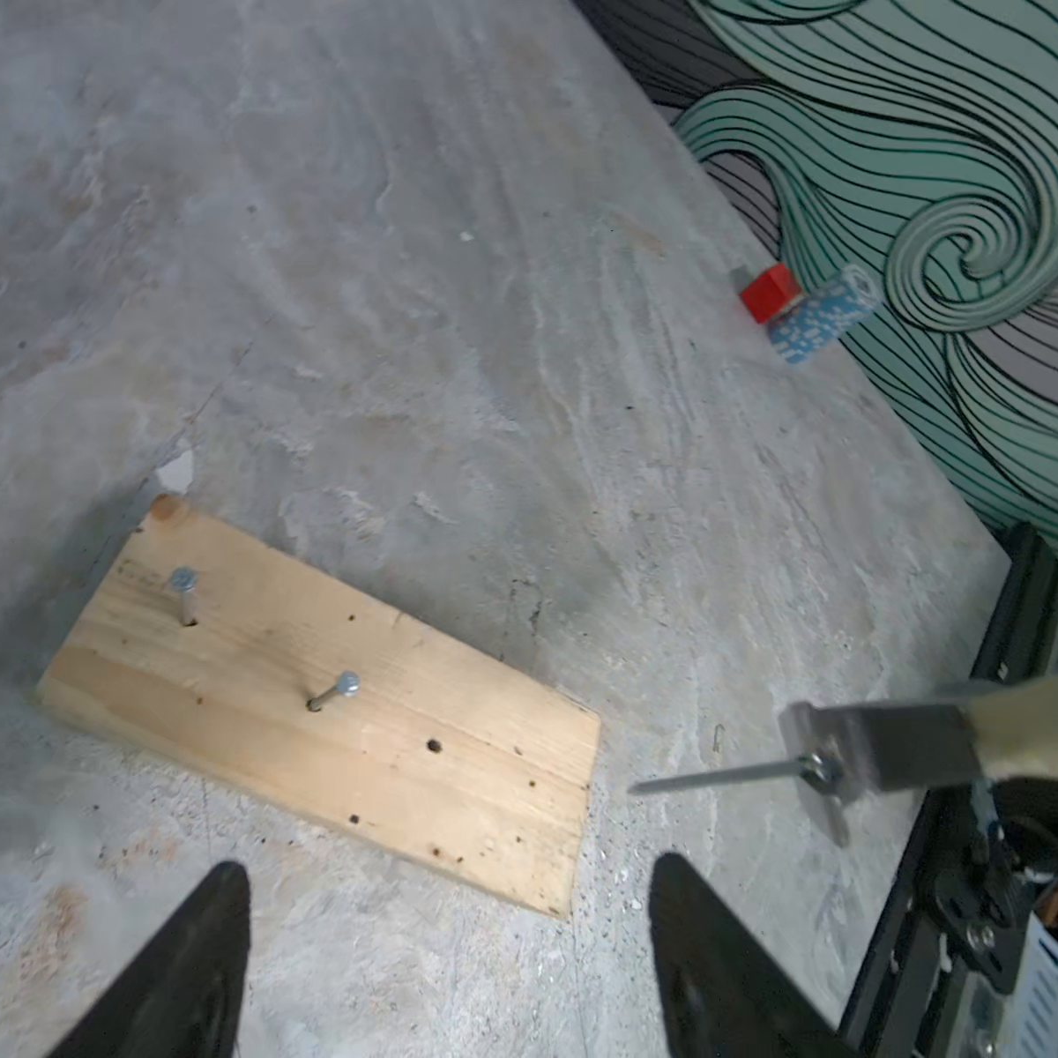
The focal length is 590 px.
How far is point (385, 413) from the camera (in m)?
0.32
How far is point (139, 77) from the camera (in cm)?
33.8
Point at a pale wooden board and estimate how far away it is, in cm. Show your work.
Position in the image: (204, 692)
Endpoints: (94, 595), (579, 841)
Span in pixels = sqrt((579 - 94)^2 + (841 - 595)^2) = 544 px
Physical span ≈ 20.1 cm
Distance = focal length * physical span / span in pixels = 590 * 20.1 / 544 = 21.8 cm
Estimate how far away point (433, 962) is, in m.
0.24
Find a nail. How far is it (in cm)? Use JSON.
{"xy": [346, 689], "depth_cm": 18.4}
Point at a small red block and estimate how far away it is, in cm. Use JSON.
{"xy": [774, 288], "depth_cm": 48.5}
